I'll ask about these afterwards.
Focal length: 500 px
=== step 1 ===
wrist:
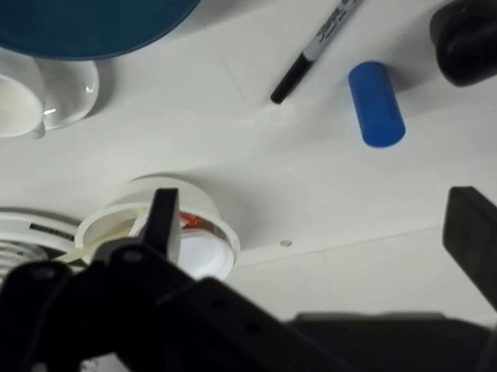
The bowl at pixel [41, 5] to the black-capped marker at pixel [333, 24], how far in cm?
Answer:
18.6cm.
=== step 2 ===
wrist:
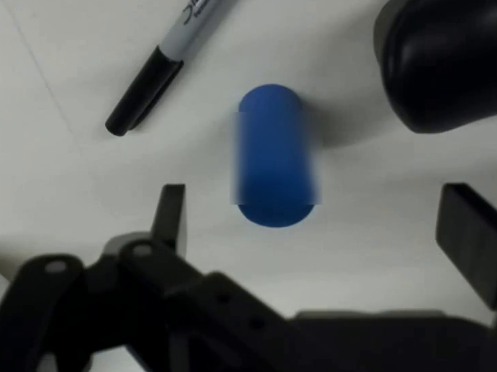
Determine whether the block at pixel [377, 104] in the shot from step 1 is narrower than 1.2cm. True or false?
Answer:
False.
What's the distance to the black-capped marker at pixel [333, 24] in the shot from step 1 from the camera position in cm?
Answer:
33.6cm.
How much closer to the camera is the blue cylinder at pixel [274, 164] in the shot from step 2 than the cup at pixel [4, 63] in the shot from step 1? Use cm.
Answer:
14.1cm.
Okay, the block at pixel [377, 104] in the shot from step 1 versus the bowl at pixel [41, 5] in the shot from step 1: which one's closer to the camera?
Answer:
The bowl.
